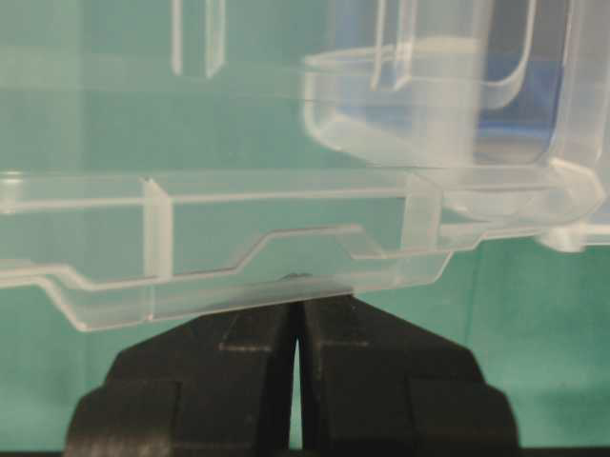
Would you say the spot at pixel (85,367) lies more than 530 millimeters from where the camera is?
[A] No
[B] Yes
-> [A] No
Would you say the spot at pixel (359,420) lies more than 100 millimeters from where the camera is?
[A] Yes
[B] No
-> [B] No
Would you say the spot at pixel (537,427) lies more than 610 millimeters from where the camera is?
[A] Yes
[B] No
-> [B] No
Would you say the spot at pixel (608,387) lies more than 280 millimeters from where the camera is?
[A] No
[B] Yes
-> [B] Yes
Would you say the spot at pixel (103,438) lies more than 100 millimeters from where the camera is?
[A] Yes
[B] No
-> [B] No
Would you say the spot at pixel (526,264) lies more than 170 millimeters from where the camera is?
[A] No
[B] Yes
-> [B] Yes
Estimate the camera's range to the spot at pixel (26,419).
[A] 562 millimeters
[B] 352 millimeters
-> [B] 352 millimeters
